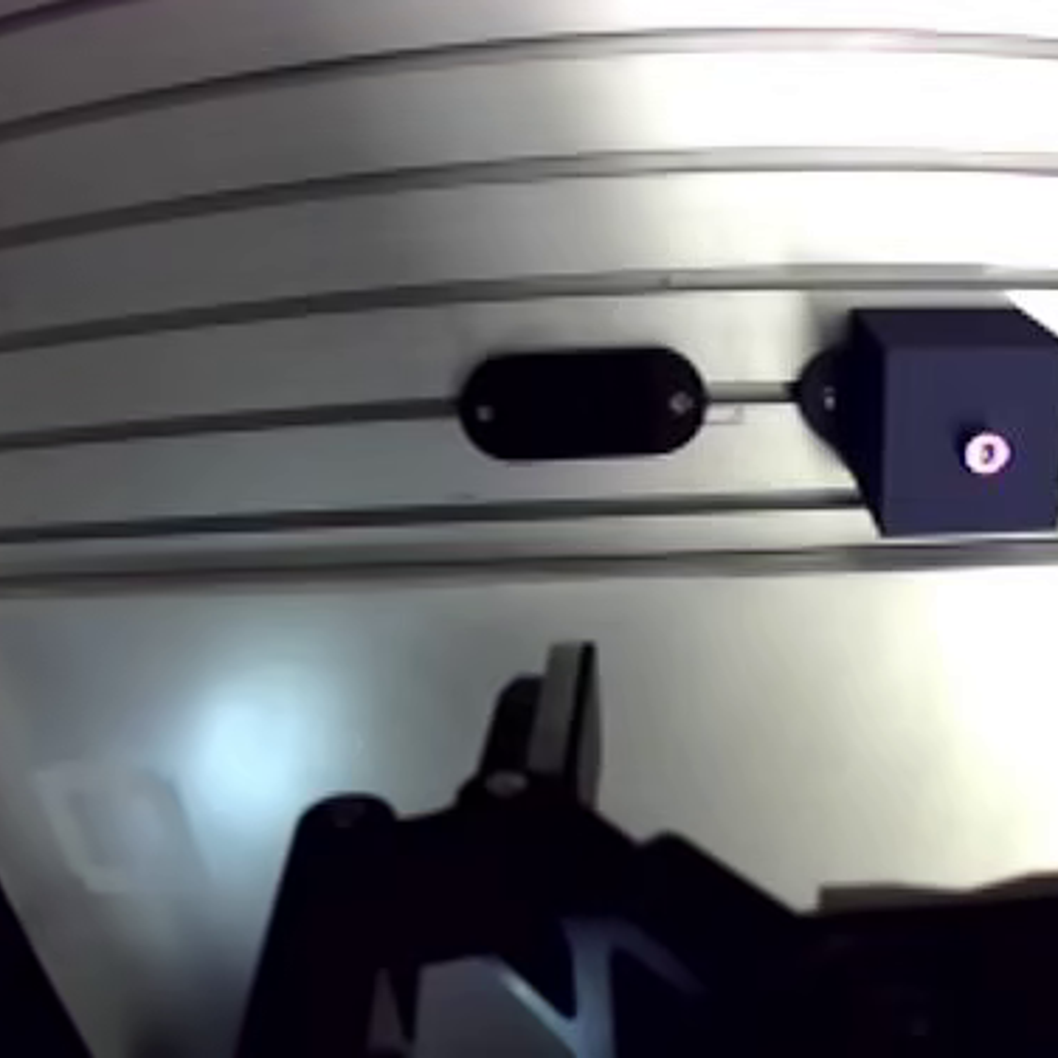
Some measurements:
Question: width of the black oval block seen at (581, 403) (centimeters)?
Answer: roughly 4.5 centimeters

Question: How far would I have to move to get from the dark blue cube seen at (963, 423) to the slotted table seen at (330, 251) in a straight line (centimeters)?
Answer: roughly 26.7 centimeters

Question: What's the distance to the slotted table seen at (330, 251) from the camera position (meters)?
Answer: roughly 0.429 meters

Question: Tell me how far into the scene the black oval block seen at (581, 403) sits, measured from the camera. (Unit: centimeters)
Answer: roughly 44.1 centimeters

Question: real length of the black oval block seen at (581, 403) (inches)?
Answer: roughly 4.1 inches

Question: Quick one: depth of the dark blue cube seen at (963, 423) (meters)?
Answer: roughly 0.391 meters

